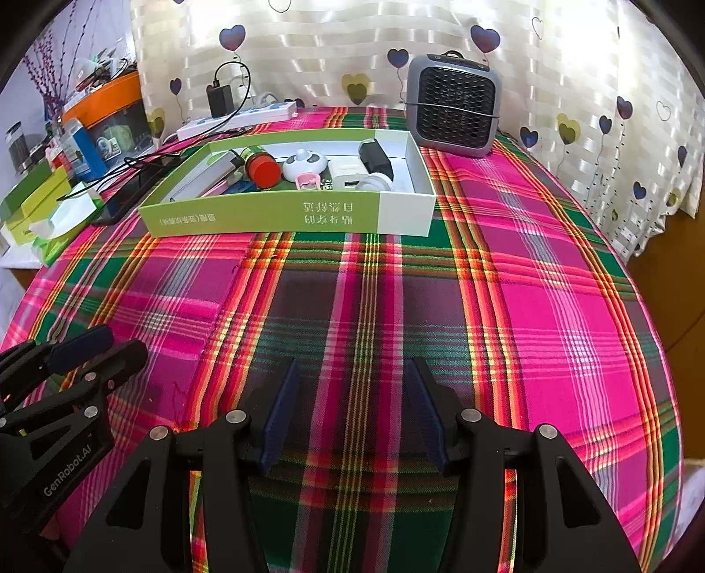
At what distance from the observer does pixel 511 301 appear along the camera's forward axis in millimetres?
150

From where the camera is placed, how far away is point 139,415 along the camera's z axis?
0.340ft

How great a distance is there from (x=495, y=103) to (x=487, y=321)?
0.277m

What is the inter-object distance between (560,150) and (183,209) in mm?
736

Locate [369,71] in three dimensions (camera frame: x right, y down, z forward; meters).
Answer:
(0.038, -0.450, 0.405)

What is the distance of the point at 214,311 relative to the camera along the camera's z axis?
0.148 m

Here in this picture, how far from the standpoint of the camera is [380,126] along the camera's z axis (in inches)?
14.60

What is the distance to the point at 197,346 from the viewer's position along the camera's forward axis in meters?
0.133

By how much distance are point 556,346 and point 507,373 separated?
0.045 meters

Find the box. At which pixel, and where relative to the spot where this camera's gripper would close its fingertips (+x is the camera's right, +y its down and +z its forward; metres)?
(282, 216), offset (-0.049, -0.092, 0.050)

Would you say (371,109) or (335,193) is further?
(371,109)

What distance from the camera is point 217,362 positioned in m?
0.128

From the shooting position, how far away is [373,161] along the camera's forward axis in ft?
0.694

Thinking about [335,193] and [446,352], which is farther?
[335,193]

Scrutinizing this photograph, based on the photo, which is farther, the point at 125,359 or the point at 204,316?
the point at 204,316

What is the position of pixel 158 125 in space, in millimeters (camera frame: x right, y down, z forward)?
(-431, -382, 401)

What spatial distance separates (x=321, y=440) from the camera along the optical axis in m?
0.105

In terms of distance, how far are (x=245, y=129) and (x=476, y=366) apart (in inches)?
18.62
